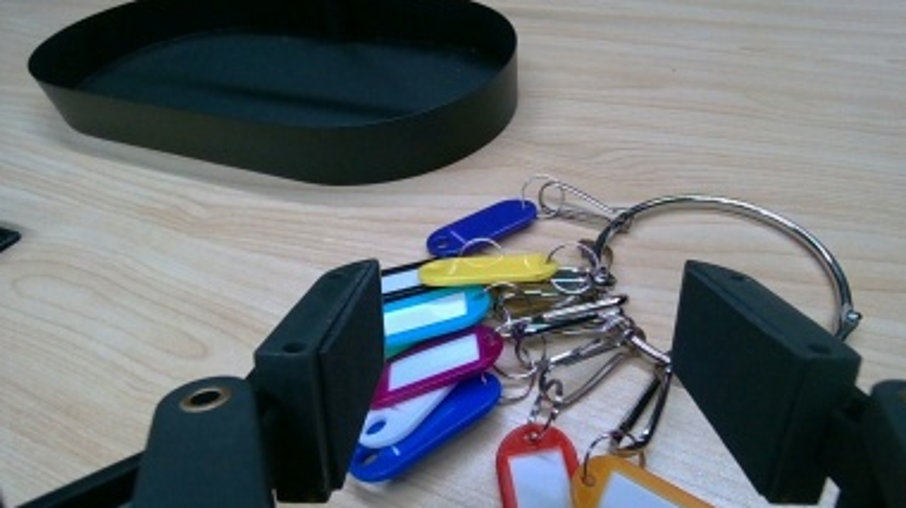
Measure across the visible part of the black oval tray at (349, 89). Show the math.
Actual size ~ 24.5 cm
Edge pixels: (44, 88), (516, 88)
Size in the image = 516 - 44 = 472 px
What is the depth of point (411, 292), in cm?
17.7
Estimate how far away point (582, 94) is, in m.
0.281
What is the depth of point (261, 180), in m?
0.244
